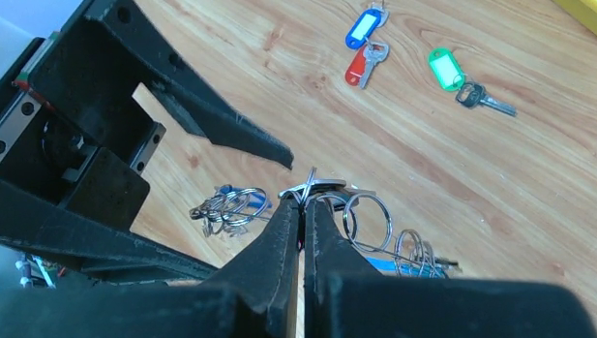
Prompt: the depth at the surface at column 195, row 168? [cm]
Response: roughly 48.2 centimeters

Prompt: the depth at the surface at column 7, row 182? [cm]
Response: roughly 17.6 centimeters

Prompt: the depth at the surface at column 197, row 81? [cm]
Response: roughly 21.7 centimeters

